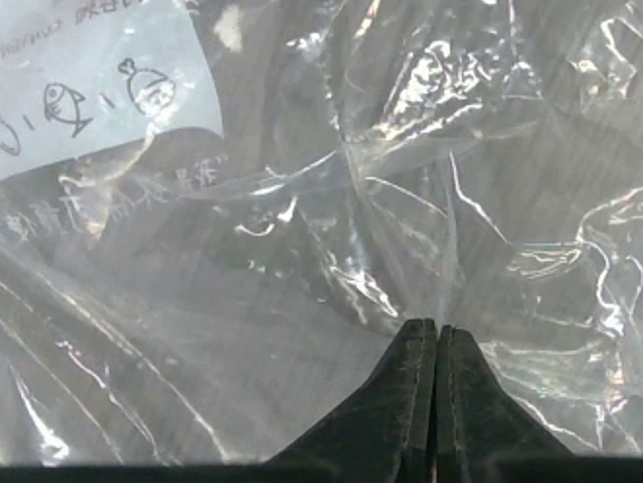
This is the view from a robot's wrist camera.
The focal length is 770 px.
sensor-to-point at (x=536, y=162) distance:
17 cm
farther from lens, the point at (x=618, y=341) or the point at (x=156, y=456):
the point at (x=156, y=456)
the point at (x=519, y=345) depth from viewpoint:
18 cm
the point at (x=147, y=96) depth value:
18 cm
depth of the point at (x=330, y=8):
18 cm
the point at (x=443, y=265) depth from viewpoint:
18 cm
